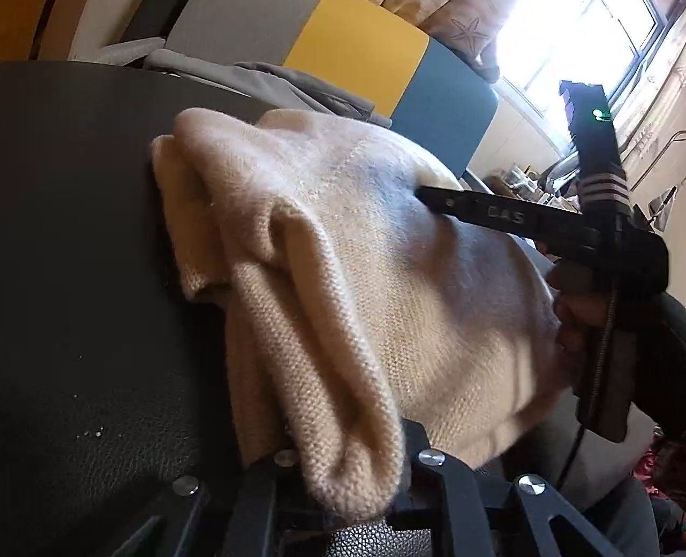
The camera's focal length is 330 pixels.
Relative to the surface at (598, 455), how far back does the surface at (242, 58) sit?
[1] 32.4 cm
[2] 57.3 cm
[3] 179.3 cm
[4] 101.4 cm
2
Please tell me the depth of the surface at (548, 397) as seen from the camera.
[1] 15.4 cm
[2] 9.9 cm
1
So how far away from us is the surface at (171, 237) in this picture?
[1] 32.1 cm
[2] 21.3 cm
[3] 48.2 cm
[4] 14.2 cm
4
